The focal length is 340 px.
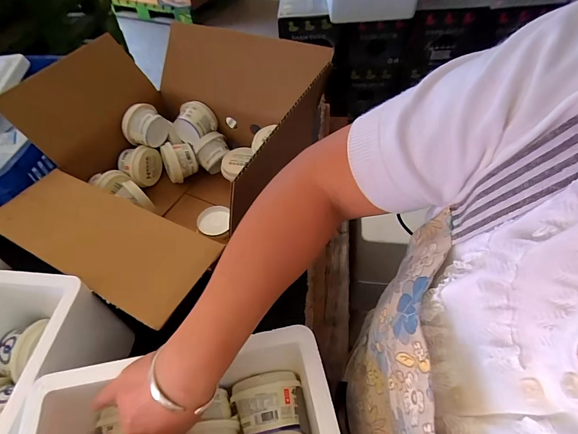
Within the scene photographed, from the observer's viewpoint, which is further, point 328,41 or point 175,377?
point 328,41

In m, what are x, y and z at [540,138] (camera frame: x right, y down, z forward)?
(0.131, -0.041, 0.188)

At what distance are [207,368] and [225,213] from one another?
34.5cm

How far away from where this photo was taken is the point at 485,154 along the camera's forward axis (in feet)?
0.717

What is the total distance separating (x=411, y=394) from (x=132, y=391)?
0.751ft

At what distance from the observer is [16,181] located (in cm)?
53.7

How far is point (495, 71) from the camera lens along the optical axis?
0.685 feet

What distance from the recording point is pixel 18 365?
1.380ft

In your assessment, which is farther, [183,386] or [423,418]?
[183,386]

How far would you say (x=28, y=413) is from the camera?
311 millimetres

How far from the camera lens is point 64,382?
1.066ft

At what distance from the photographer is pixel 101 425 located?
0.376 meters

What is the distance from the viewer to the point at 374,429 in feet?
0.985

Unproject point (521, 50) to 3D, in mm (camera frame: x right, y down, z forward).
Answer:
(131, -95, 201)

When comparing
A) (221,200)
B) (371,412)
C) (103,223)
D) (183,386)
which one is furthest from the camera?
(221,200)

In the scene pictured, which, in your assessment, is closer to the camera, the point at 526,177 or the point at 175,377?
the point at 526,177

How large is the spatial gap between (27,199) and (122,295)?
10.78 inches

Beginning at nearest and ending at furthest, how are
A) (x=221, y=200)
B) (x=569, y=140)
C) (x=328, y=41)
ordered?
1. (x=569, y=140)
2. (x=221, y=200)
3. (x=328, y=41)

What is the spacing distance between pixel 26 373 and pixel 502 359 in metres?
0.434

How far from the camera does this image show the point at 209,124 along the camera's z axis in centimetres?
68.1

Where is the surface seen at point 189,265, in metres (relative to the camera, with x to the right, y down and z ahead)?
(-0.132, 0.063, 0.438)

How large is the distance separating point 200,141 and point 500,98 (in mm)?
570

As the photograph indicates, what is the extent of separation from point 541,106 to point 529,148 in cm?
2.4
